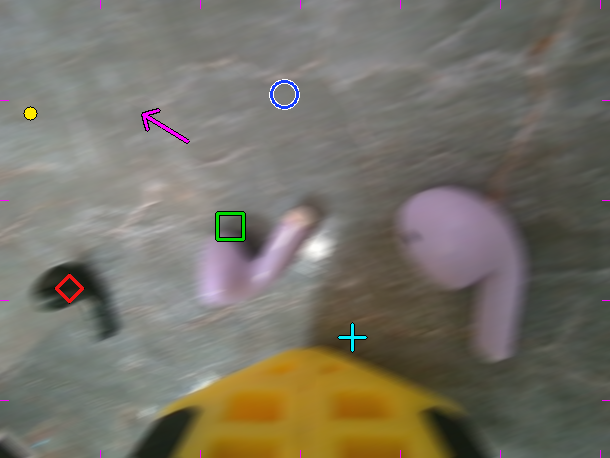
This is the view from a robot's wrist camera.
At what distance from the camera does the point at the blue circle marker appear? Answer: 6.9 cm
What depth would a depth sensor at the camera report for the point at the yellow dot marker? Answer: 10.9 cm
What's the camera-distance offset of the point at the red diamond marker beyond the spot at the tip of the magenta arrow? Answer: 3.8 cm
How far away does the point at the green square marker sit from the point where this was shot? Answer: 8.9 cm
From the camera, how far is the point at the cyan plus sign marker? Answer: 8.6 cm
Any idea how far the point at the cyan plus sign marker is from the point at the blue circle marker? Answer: 5.4 cm
